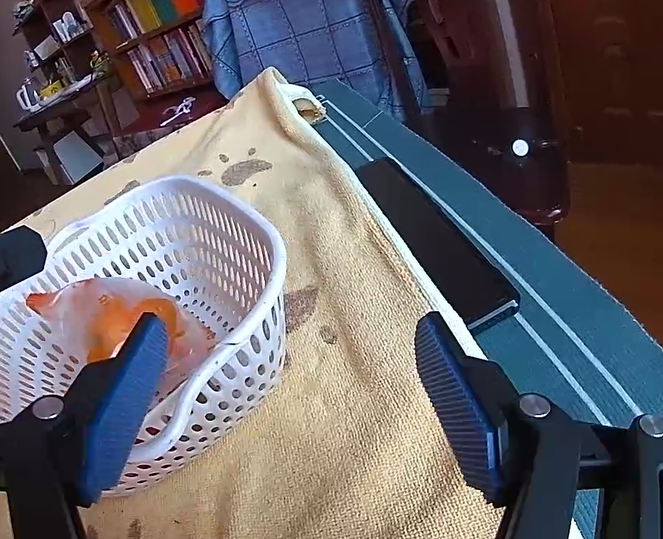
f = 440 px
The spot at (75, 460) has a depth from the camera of 6.5 cm.
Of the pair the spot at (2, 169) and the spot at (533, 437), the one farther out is the spot at (2, 169).
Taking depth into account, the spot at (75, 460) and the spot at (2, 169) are 565.7 cm apart.
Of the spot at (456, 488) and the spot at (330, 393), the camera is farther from the spot at (330, 393).
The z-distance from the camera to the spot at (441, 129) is 93.4 cm.
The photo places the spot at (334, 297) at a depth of 23.4 cm.
